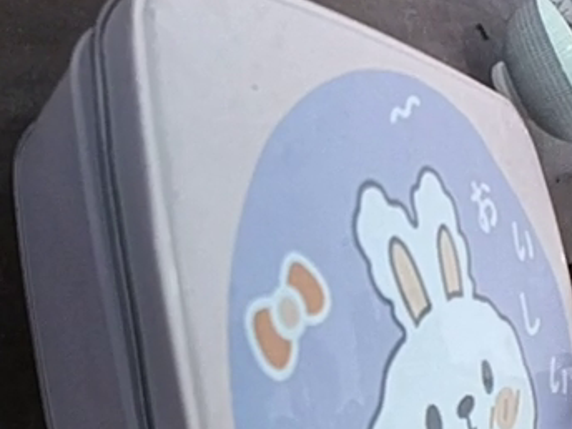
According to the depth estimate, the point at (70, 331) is 10.2 cm from the camera.
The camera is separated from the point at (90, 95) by 9.3 cm.
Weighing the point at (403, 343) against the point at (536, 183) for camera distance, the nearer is the point at (403, 343).
